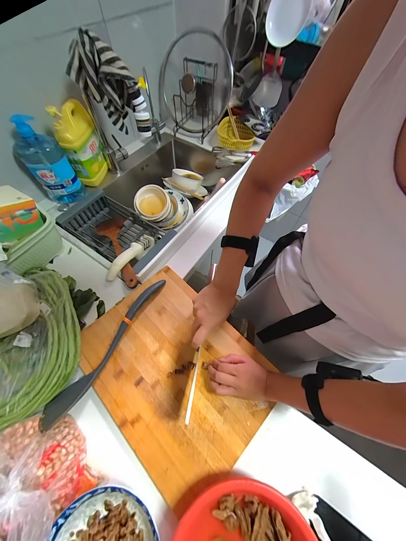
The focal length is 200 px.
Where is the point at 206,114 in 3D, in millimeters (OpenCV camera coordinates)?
(13, -675, 867)

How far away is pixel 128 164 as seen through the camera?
0.810 metres

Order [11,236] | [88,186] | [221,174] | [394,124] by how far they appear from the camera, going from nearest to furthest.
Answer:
[394,124] < [11,236] < [88,186] < [221,174]

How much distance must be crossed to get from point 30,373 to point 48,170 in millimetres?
548

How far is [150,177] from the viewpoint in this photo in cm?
90.0

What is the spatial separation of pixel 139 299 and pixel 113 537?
391mm

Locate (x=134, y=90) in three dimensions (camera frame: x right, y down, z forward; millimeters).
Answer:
(-180, -475, 529)

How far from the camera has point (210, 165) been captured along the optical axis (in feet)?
3.165

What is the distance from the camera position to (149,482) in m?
0.367

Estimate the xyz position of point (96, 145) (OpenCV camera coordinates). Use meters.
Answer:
(-0.357, -0.420, 0.673)

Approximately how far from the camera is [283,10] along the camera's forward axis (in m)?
0.574

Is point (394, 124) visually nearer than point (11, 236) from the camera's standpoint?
Yes

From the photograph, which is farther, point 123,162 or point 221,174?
point 221,174

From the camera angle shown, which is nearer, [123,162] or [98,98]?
[98,98]

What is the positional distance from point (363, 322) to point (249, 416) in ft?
0.960

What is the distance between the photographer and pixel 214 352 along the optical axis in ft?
1.522

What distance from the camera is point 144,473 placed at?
373 millimetres

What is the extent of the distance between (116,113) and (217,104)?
0.516 metres

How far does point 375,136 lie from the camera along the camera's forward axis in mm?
172

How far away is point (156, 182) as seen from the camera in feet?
3.053

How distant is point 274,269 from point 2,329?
554mm

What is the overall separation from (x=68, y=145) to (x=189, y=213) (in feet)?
1.461

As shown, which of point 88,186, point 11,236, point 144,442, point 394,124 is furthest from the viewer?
point 88,186
